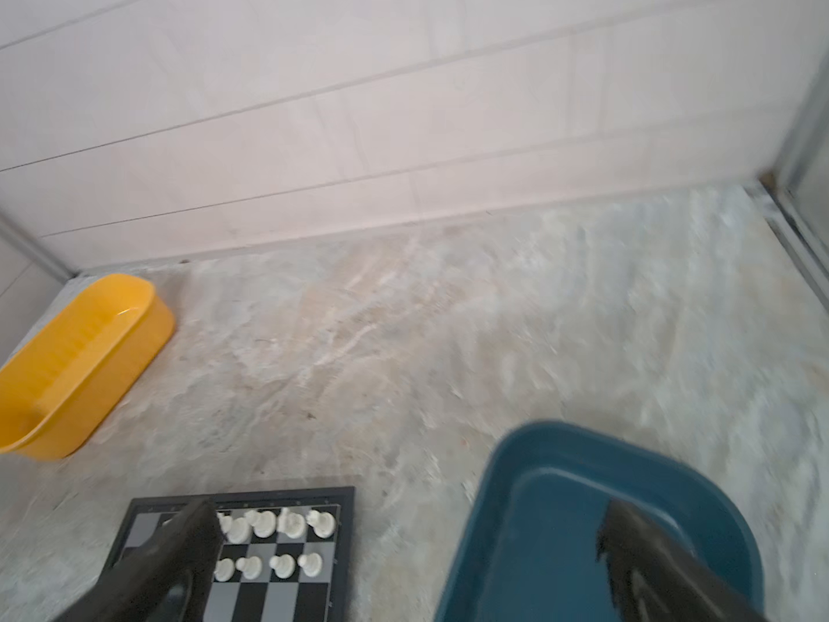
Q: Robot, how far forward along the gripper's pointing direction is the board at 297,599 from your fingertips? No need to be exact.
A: About 12 centimetres
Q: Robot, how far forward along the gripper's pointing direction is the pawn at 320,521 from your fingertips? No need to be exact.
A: About 16 centimetres
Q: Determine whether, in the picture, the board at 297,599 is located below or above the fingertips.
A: Below
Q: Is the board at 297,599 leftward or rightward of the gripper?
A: Left
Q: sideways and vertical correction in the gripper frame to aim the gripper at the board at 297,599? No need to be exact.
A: 9 centimetres to the left, 26 centimetres down
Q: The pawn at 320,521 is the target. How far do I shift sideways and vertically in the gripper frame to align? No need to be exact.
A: 7 centimetres to the left, 23 centimetres down
